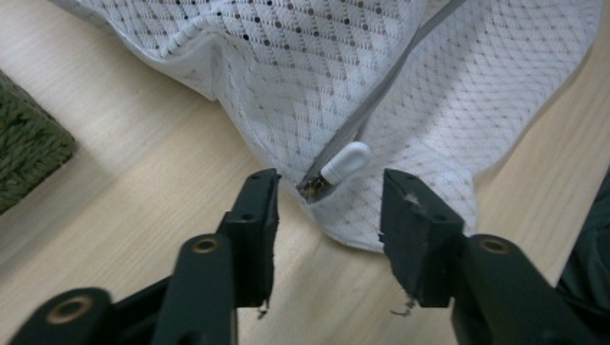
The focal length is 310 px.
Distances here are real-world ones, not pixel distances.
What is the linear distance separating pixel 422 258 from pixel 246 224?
0.04m

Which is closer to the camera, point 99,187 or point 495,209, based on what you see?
point 495,209

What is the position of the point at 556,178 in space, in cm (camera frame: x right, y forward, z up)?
(11.1, 13.7, -0.3)

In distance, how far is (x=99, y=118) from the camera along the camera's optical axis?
0.19 m

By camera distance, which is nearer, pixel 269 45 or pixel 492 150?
pixel 269 45

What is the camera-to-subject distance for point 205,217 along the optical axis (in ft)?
0.48

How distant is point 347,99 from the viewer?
0.12 m

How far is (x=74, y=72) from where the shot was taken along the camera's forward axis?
0.21 meters

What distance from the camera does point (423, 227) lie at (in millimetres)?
73

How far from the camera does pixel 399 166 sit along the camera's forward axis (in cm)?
13.5

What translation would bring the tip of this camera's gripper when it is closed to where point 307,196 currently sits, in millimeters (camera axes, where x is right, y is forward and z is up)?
(-9, 4, -1)

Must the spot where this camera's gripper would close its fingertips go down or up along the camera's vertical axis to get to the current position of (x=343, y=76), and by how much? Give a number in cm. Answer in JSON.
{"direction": "up", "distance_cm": 4.5}

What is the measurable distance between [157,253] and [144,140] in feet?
0.23

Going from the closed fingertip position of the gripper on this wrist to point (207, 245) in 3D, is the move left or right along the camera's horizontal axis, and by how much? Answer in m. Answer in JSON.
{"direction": "left", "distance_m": 0.030}

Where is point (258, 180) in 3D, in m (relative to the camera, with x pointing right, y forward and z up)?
(-0.014, 0.092, -0.002)

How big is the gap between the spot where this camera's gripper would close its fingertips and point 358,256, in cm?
3.4

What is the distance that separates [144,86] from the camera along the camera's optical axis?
0.647ft

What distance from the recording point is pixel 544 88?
159 mm

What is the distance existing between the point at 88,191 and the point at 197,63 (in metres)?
0.09

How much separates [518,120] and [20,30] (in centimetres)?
35.6

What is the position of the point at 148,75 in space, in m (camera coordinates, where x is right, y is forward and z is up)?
(-0.102, 0.202, 0.063)

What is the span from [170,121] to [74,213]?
0.07 meters

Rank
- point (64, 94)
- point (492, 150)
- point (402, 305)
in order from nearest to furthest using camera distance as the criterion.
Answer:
point (402, 305)
point (492, 150)
point (64, 94)

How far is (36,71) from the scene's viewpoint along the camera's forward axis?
0.22 metres

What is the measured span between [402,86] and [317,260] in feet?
0.32

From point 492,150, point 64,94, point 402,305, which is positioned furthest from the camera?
point 64,94
